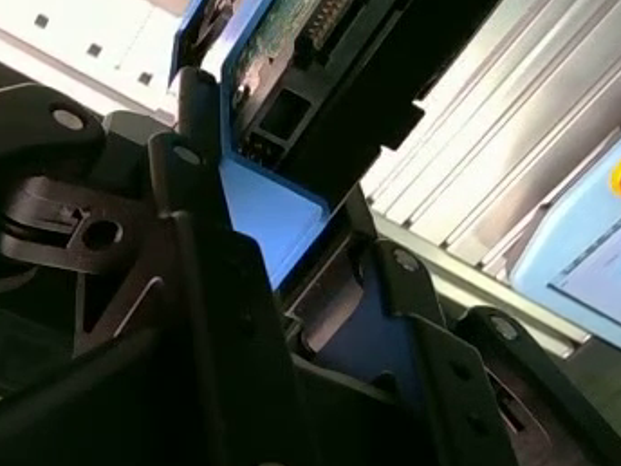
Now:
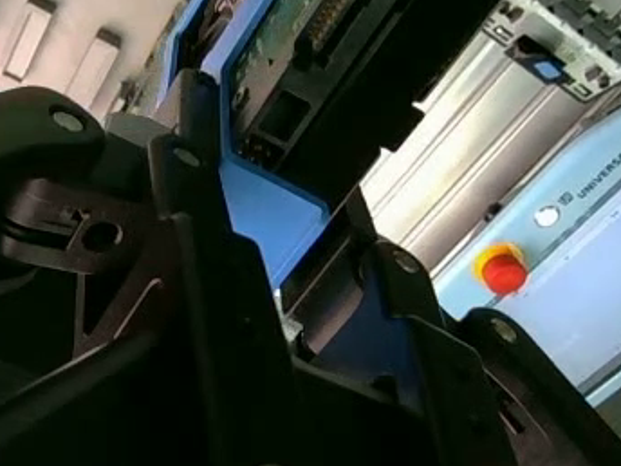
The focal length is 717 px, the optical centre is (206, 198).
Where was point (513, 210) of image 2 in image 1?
out of view
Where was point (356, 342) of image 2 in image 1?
on the gripper
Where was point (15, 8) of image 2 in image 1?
out of view
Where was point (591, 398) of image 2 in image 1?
out of view
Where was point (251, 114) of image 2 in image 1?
moved
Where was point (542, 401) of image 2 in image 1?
on the gripper
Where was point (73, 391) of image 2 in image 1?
on the gripper
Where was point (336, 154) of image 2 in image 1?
moved
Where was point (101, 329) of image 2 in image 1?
on the gripper
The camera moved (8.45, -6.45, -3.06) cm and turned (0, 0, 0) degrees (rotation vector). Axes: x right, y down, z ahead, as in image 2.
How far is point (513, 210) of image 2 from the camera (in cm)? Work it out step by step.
In image 1: out of view, so can't triangulate
Depth by eye ~ 50.1 cm
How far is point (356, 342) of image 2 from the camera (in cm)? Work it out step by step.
In image 1: it moves with the camera, so can't triangulate
Depth by eye ~ 11.9 cm
